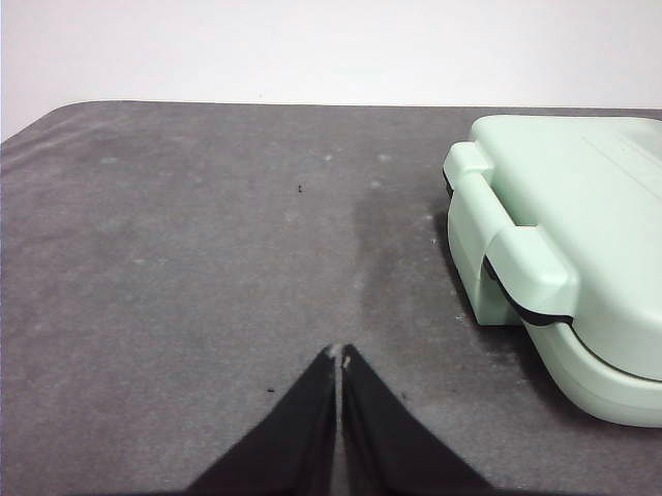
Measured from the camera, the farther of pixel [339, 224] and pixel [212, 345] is pixel [339, 224].
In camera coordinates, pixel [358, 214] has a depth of 41.7 cm.
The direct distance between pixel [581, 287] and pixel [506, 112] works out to 53.0 cm.
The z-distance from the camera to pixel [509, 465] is 22.2 cm.
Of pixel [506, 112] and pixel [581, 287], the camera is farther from pixel [506, 112].
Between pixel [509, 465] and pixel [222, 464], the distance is 19.2 cm.
